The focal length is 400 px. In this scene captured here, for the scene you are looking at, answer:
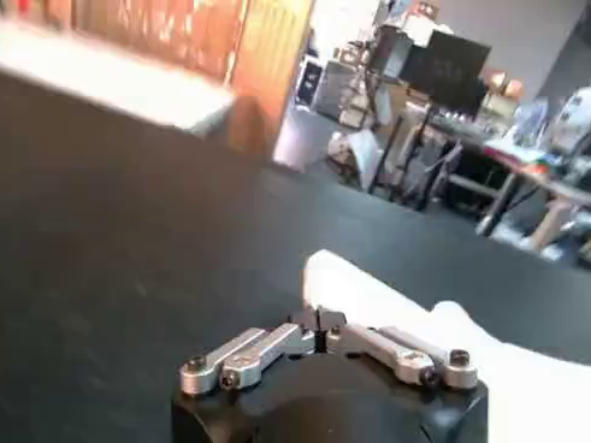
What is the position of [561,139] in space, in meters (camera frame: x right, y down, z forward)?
(1.886, -0.584, 2.789)

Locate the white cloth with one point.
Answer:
(492, 360)

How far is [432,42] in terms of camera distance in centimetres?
222.5

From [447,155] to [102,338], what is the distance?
90.02 inches

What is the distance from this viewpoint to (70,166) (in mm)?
397

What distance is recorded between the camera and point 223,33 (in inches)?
48.70

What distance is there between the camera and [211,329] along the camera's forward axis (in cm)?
26.1

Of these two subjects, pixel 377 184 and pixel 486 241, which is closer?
pixel 486 241

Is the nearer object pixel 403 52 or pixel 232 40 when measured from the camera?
pixel 232 40

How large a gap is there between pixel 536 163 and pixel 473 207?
2438 mm

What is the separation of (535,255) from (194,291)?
553 millimetres

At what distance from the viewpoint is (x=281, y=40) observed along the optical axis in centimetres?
102.6

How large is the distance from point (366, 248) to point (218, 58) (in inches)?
40.59

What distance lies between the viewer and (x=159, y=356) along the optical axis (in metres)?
0.228

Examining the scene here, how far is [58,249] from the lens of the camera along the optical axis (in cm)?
28.2

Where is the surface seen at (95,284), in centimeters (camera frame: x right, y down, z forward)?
(-13.3, 4.2, 26.3)

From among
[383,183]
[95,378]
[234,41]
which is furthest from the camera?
[383,183]

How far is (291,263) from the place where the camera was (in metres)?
0.370
